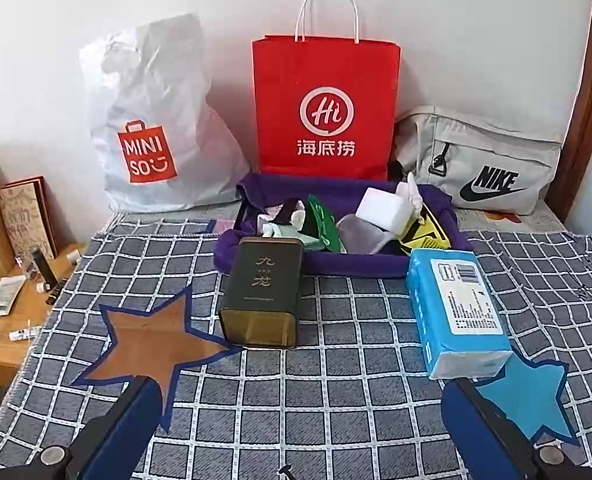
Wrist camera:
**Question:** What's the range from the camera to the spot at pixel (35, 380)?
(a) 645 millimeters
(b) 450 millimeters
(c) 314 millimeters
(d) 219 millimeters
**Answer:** c

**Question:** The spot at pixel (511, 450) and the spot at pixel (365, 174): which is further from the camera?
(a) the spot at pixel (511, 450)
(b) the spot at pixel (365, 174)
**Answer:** b

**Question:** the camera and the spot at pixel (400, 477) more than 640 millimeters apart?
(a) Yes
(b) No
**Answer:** b

